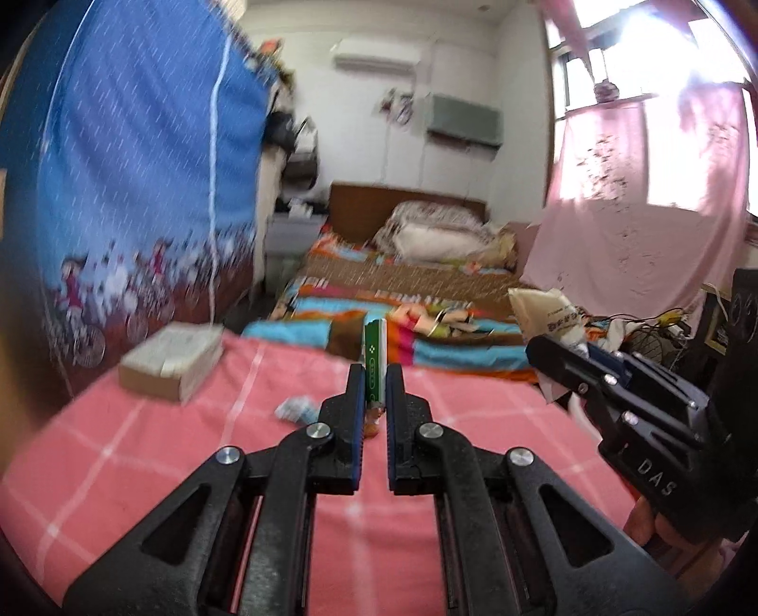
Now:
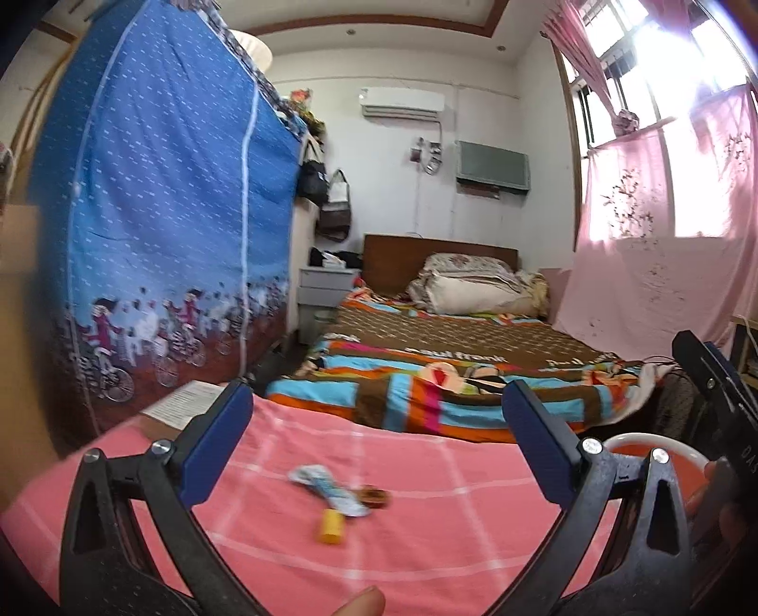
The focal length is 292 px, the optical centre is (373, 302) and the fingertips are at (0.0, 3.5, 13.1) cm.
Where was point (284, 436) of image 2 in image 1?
[265, 373]
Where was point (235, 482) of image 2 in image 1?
[220, 422]
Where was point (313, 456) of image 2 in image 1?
[296, 391]
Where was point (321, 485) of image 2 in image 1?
[308, 418]
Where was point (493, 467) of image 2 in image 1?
[478, 398]
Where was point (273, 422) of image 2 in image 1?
[253, 360]
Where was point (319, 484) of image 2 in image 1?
[306, 417]
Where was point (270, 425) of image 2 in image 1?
[251, 363]
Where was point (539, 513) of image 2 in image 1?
[530, 440]
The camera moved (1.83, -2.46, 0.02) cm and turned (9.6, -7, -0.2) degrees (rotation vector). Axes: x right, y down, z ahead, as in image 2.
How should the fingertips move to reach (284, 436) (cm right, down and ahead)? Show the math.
Match in image 1: (265, 373)
Lens distortion: too large to triangulate
Estimated depth: about 30.7 cm
Right of the camera: about -10.6 cm
Down from the camera: about 15.8 cm
Offset = (right, down, depth) - fingertips = (-10.6, 15.8, 30.7) - (0.0, 3.5, 13.1) = (-10.6, 12.3, 17.6) cm
Between the fingers? no
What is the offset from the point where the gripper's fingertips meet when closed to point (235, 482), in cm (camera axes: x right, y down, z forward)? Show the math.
Match in image 1: (220, 422)
Lens distortion: too large to triangulate
Estimated depth: about 21.3 cm
Right of the camera: about -13.0 cm
Down from the camera: about 16.9 cm
Offset = (right, down, depth) - fingertips = (-13.0, 16.9, 21.3) - (0.0, 3.5, 13.1) = (-13.0, 13.4, 8.2) cm
Between the fingers? no
